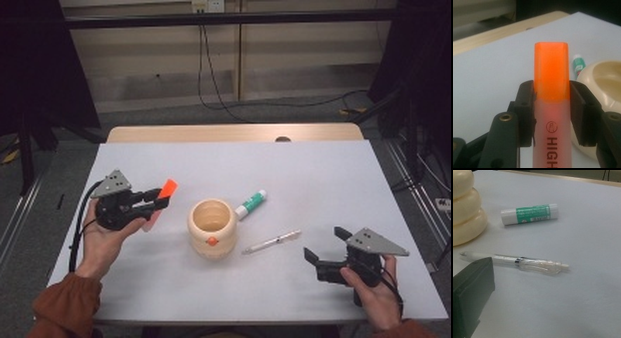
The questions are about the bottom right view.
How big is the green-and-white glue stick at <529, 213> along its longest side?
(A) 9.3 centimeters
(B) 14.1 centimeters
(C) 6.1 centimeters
A
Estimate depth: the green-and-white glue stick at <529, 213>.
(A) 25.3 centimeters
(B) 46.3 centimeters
A
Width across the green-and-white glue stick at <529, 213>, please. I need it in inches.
1.0 inches
